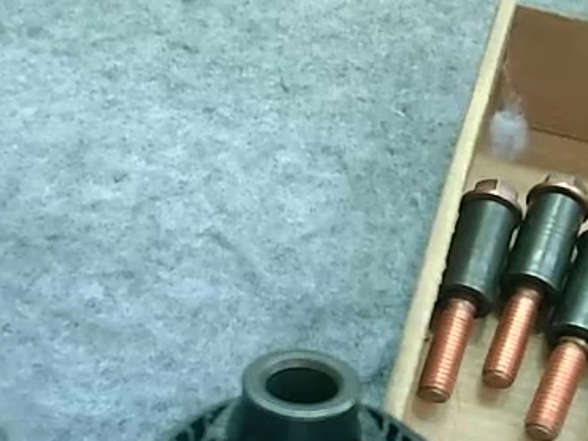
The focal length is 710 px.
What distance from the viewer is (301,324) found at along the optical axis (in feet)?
0.702

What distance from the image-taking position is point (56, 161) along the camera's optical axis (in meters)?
0.252

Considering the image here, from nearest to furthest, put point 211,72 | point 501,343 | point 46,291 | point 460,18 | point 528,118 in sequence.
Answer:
point 501,343 → point 46,291 → point 528,118 → point 211,72 → point 460,18

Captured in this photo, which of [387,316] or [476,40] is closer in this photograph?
[387,316]

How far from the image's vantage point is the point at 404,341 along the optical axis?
153mm

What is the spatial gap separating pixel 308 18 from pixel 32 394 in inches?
7.22

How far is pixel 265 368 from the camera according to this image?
11.5cm

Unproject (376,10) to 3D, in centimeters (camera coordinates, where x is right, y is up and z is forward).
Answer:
(3.5, 8.7, 30.6)

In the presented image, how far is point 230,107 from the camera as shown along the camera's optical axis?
26.9 centimetres

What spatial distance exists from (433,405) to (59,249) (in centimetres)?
12.5

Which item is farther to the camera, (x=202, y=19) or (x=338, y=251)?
(x=202, y=19)

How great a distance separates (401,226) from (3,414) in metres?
0.132

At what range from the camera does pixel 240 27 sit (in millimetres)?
297

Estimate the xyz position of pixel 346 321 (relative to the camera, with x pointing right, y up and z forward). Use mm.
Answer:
(16, -31, 215)

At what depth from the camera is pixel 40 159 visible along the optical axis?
252 millimetres

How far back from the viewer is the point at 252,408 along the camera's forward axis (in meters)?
0.108

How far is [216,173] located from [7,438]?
106mm

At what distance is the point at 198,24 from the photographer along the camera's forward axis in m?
0.297

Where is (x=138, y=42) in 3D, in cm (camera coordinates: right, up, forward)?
(-6.0, 6.9, 29.0)

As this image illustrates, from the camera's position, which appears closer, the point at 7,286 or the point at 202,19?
the point at 7,286

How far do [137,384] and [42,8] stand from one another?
17.2cm

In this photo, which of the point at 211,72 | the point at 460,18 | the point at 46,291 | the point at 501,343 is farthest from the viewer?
the point at 460,18

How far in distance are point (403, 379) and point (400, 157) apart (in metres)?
0.123
